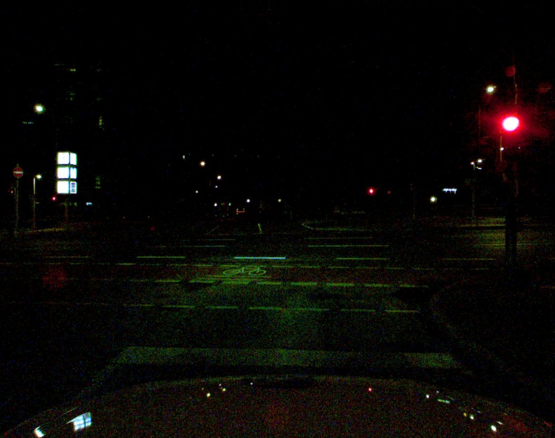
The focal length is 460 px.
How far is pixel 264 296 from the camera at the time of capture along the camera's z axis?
7.91 m

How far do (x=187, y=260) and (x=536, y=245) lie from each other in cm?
1171

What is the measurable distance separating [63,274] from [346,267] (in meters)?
6.56

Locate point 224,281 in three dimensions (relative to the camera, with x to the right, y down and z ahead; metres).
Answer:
(-1.08, 1.25, 9.30)

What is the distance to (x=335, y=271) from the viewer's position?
1073 cm

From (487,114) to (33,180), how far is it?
60.1 m

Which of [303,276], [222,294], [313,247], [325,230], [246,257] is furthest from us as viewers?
[325,230]

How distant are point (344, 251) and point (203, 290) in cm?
768

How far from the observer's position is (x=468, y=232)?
2097 centimetres

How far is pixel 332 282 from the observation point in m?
9.25

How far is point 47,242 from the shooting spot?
21.7 meters

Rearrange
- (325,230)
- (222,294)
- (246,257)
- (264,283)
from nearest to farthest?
1. (222,294)
2. (264,283)
3. (246,257)
4. (325,230)

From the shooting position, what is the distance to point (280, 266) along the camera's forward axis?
11677mm

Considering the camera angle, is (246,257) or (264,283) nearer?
(264,283)

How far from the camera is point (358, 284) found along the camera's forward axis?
9.13m

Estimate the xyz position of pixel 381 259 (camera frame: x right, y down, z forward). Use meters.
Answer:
(2.93, 1.12, 13.04)

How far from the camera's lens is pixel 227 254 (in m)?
14.4

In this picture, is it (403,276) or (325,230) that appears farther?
(325,230)

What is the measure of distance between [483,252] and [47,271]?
1244cm

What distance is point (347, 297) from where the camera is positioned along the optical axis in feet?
25.6

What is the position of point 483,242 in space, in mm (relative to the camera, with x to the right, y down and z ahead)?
(7715, 846, 17427)

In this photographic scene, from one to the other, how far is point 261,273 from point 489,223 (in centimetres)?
1895

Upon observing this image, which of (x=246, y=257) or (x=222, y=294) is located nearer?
(x=222, y=294)
